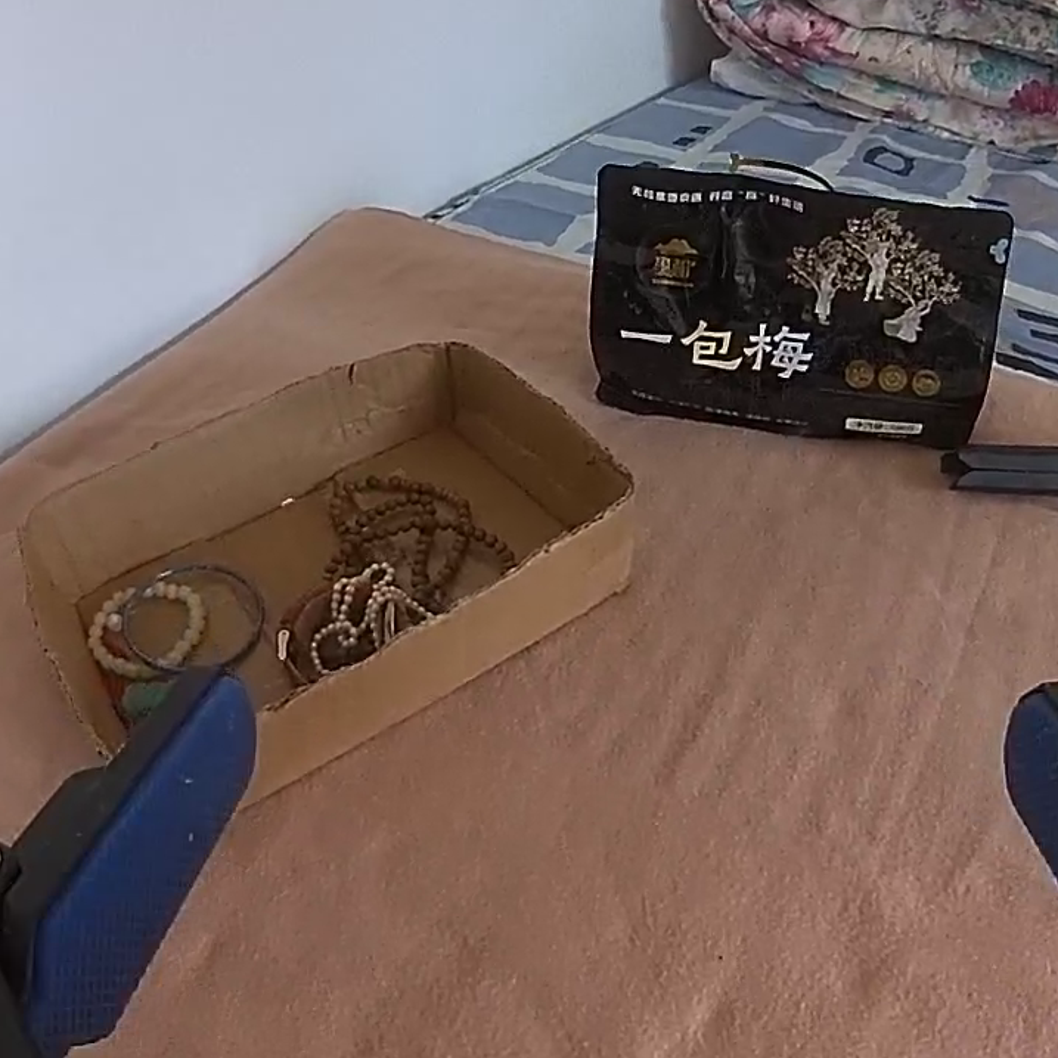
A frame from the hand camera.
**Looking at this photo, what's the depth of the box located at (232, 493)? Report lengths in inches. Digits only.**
17.5

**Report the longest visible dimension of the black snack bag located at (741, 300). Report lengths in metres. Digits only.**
0.235

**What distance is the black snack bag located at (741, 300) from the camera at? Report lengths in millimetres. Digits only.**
513

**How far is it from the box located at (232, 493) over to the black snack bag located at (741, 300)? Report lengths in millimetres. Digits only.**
300

